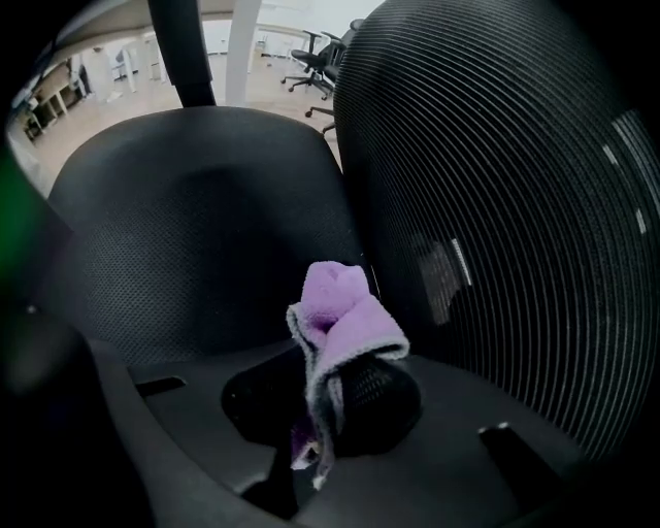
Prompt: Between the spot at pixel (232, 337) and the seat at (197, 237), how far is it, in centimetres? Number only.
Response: 7.2

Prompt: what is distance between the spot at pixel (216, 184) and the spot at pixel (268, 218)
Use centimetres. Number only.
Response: 5.3

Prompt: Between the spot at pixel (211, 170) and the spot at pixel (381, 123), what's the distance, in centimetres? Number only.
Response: 14.4

